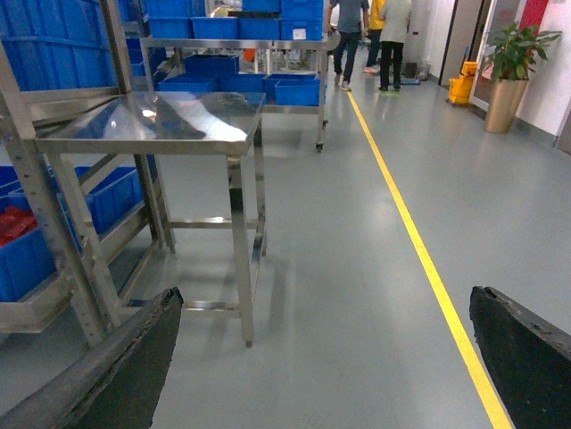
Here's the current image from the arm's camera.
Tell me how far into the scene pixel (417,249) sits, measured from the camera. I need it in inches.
The depth is 74.5 in.
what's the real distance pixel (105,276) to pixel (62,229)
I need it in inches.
Somewhere around 8.7 in.
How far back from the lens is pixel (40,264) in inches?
Around 43.3 in.
